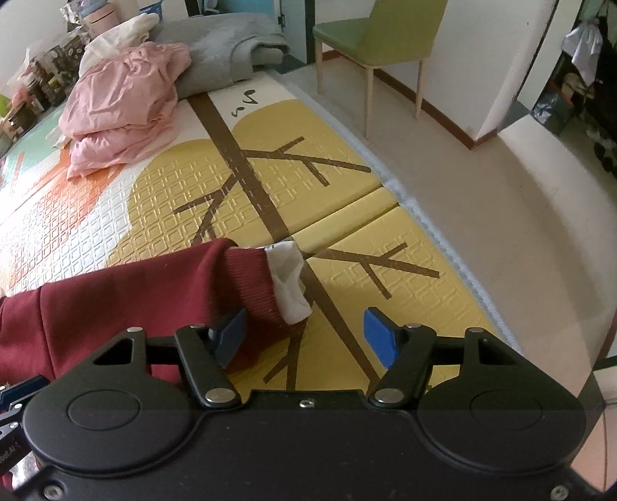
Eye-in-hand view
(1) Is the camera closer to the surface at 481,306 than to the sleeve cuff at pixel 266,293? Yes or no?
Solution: No.
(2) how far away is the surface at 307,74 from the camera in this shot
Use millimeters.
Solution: 1527 mm.
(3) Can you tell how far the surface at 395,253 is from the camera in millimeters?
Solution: 220 mm.
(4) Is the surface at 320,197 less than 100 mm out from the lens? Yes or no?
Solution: No.
